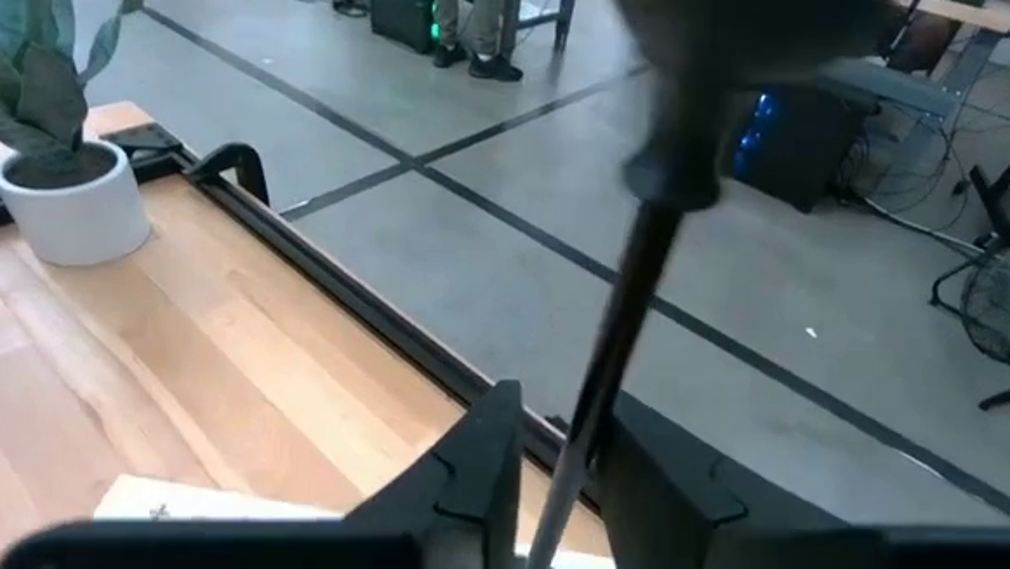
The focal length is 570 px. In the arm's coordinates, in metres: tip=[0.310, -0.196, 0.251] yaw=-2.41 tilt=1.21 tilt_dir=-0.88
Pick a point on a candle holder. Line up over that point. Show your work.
Candle holder: at (602, 376)
Spot straight below the gripper: below the image
Error right in the image: about 0.001 m
Error up in the image: about -0.011 m (as if seen from straight overhead; perspective puts the point's pixel above the landing spot)
Image right, in the arm's axes = (cos(yaw), sin(yaw)) = (cos(-2.41), sin(-2.41)) = (-0.744, -0.668)
Image up, in the arm's axes = (-sin(yaw), cos(yaw)) = (0.668, -0.744)
Move = error right * image right + error up * image up = 0.001 * (-0.744, -0.668) + (-0.011) * (0.668, -0.744) = (-0.008, 0.008) m
Target = tip + move = (0.310, -0.196) + (-0.008, 0.008) = (0.302, -0.188) m
Length of the move = sqrt((-0.008)^2 + 0.008^2) = 0.011 m
Lined up already (within 0.02 m)? 0.011 < 0.02, so yes
